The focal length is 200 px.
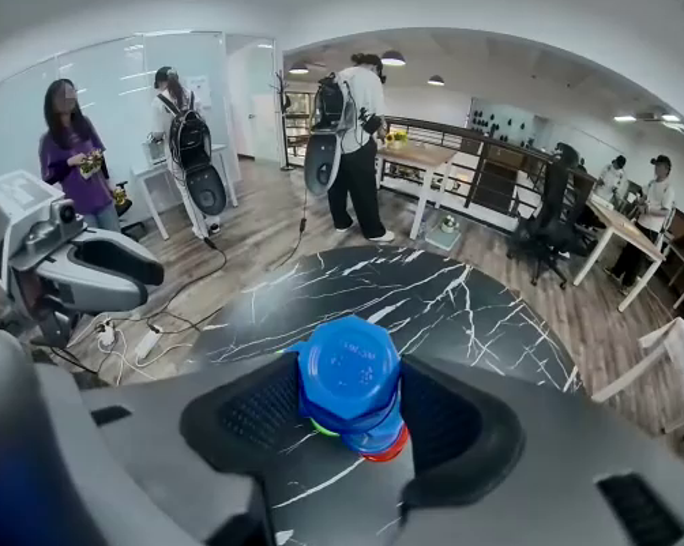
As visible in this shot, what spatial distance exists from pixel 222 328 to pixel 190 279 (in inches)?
56.29

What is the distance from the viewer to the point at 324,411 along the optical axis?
0.322 ft

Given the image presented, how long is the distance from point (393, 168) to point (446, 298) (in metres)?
2.698

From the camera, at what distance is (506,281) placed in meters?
1.432

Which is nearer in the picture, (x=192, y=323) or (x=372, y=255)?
(x=372, y=255)

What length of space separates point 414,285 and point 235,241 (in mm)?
1793

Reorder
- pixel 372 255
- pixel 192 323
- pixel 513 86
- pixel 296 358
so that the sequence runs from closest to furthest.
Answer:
pixel 296 358
pixel 372 255
pixel 192 323
pixel 513 86

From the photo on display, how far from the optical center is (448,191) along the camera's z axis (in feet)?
7.418

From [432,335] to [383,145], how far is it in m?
1.677

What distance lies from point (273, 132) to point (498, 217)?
146.14 inches

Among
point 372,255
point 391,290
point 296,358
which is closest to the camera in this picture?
point 296,358

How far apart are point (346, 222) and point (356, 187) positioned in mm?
487

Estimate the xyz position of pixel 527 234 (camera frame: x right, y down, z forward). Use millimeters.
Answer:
(1701, -314, 1458)

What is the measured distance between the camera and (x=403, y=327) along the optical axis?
38.6cm

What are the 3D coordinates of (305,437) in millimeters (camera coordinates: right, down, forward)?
(-52, 234, 253)

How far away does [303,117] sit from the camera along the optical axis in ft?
9.637

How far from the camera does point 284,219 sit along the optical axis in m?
2.073

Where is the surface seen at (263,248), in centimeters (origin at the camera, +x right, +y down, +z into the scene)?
(-68.2, -20.5, 172.5)

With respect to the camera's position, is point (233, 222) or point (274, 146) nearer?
point (233, 222)

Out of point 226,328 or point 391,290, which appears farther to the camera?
point 391,290

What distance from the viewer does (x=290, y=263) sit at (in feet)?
1.692

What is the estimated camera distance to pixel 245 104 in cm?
277.5

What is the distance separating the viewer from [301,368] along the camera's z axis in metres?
0.106
